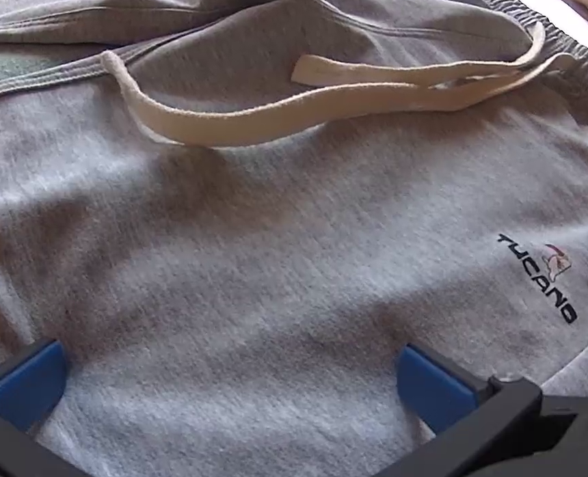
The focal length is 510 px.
[INFO] the spot at pixel (x=530, y=219) distance to camera: 219mm
[INFO] 3D distance between the spot at pixel (x=327, y=284) and the spot at pixel (x=175, y=421): 68mm
[INFO] camera proximity the spot at pixel (x=249, y=474) vs the spot at pixel (x=197, y=182): the spot at pixel (x=249, y=474)
[INFO] the spot at pixel (x=256, y=475) distance to camera: 118mm
[INFO] distance from camera to the spot at pixel (x=576, y=369): 162mm
[INFO] Euclidean the spot at pixel (x=256, y=475)–the spot at pixel (x=530, y=219): 169mm
